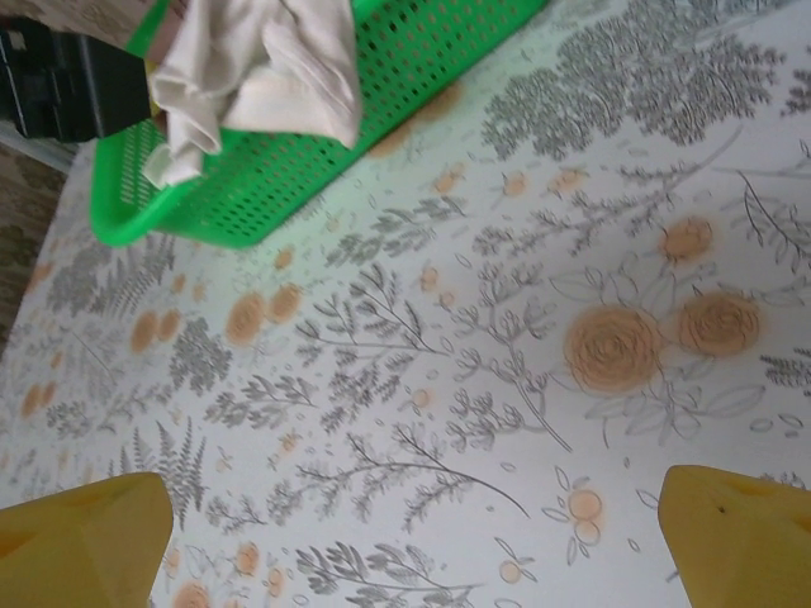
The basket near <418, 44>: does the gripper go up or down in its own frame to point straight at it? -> up
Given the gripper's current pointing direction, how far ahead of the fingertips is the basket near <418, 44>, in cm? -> 25.1 cm
